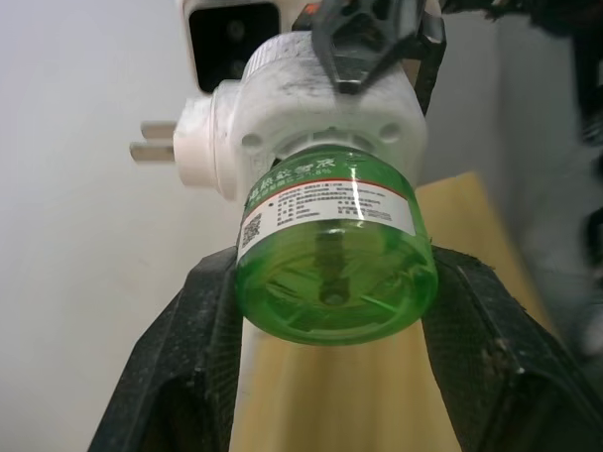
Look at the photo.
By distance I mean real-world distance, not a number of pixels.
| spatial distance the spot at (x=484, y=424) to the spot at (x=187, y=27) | 17 cm |
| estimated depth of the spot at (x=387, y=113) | 9 cm |
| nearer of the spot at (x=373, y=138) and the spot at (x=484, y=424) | the spot at (x=484, y=424) |
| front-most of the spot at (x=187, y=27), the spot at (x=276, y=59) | the spot at (x=276, y=59) |
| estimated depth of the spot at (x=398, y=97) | 9 cm |
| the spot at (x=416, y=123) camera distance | 9 cm |
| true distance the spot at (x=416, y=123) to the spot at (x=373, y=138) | 1 cm |
